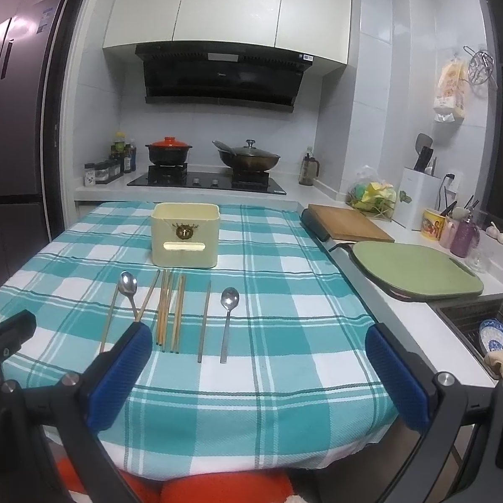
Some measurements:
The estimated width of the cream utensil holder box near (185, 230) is 6.2 inches.
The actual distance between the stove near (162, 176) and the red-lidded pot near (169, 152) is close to 5.1 inches.
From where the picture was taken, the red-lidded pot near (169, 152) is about 46.2 inches away.
